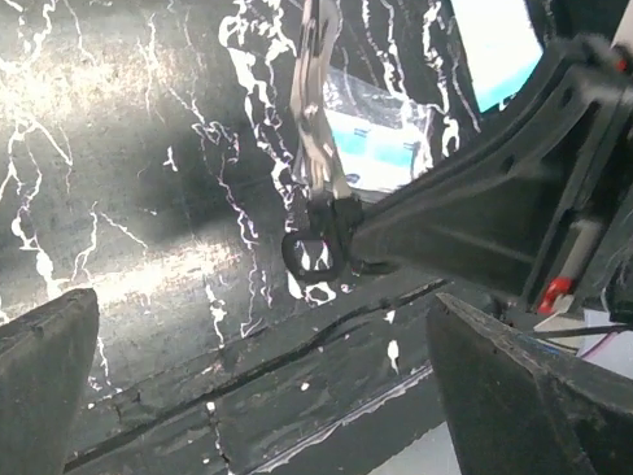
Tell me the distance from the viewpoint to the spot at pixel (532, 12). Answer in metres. Maybe 0.565 m.
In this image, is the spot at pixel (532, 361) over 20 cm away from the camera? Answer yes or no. No.
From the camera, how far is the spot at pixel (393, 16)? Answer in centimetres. Estimated at 46.2 cm.
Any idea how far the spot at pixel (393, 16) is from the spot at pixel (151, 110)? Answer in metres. 0.227 m
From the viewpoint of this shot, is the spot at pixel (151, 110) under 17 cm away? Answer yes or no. No.
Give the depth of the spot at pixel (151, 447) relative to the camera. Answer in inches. Its depth is about 14.1 in.
